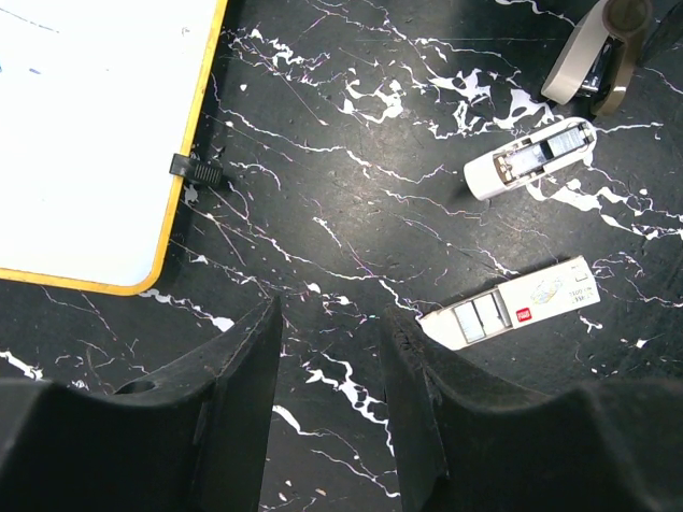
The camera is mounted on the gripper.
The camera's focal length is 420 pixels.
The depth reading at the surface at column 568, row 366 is 28.1 cm.
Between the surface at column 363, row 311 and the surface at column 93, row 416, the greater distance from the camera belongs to the surface at column 363, row 311.
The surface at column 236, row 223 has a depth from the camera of 29.4 cm.
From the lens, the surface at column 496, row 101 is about 27.6 cm away.
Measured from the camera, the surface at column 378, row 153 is 28.4 cm away.
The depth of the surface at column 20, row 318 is 31.0 cm.
